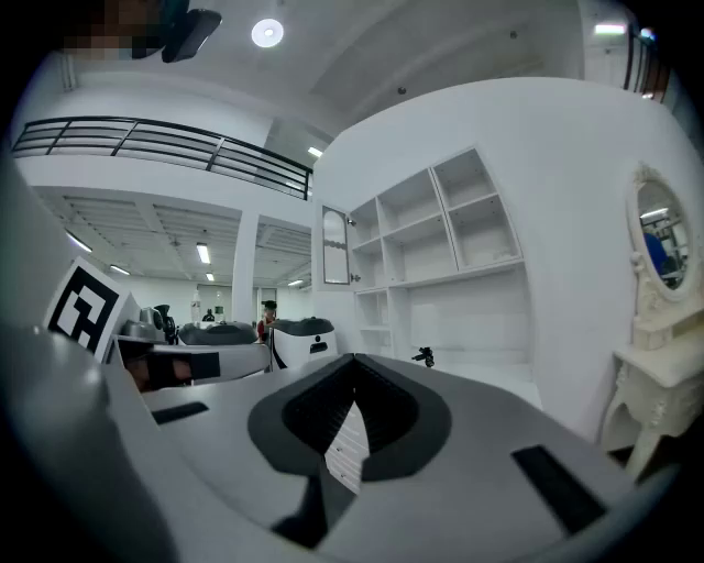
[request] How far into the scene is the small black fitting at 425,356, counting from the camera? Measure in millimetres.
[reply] In this image, the depth of the small black fitting at 425,356 is roughly 644 mm.
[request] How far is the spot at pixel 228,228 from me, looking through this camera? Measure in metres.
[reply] Seen from the camera, the spot at pixel 228,228 lies at a depth of 2.300 m.
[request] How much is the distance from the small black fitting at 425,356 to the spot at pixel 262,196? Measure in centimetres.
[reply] The actual distance between the small black fitting at 425,356 and the spot at pixel 262,196 is close to 235.2 cm.
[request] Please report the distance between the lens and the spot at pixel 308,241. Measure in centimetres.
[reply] The camera sees the spot at pixel 308,241 at a depth of 306.5 cm.
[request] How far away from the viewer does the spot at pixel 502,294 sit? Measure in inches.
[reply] Looking through the camera, the spot at pixel 502,294 is about 26.5 in away.
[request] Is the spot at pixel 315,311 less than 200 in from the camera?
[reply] Yes.
